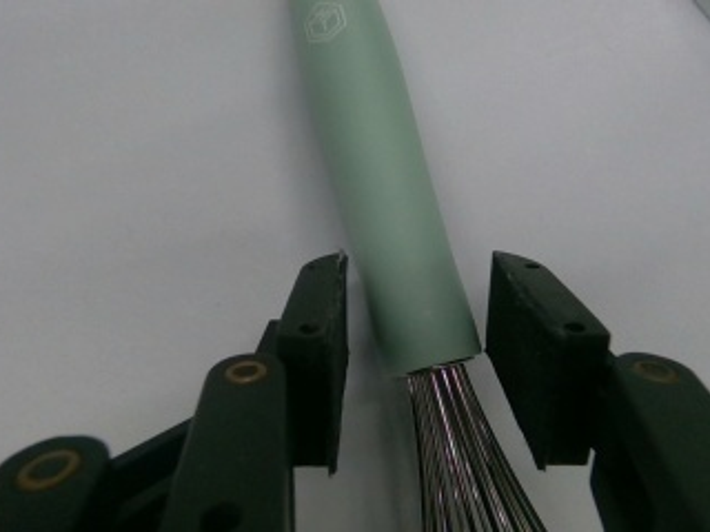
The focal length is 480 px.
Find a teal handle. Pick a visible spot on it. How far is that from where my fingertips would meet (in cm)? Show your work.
Where the fingertips would meet: at (409, 298), depth ≈ 11.4 cm
Teal handle: at (360, 103), depth ≈ 11.1 cm
Ahead = object depth − fingertip depth = 11.1 − 11.4 = -0.3 cm
Right of the fingertips ≈ -1.1 cm
Down from the fingertips ≈ -4.5 cm
Distance = √(ahead² + right² + down²) = √((-0.3)² + (-1.1)² + (-4.5)²) = 4.6 cm
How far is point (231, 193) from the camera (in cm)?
13.0
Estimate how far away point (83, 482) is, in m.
0.052
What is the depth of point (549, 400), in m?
0.073
